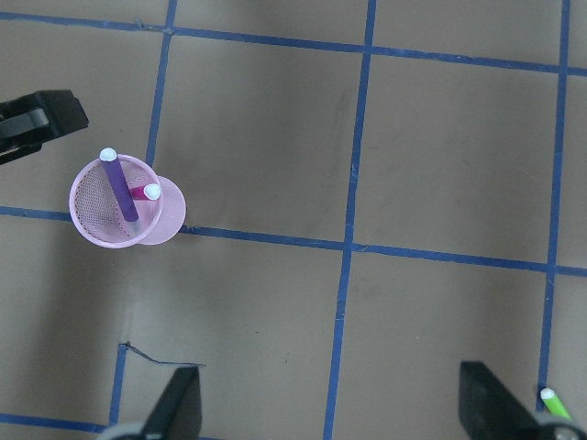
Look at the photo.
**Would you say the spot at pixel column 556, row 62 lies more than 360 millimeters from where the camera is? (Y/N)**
Y.

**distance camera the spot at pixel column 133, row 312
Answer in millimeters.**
495 millimeters.

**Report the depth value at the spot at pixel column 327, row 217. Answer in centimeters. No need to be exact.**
50 centimeters.

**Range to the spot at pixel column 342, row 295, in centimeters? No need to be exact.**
49 centimeters.

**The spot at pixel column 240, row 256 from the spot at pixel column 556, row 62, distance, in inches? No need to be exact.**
17 inches.

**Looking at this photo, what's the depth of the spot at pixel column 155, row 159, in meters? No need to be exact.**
0.51 meters.

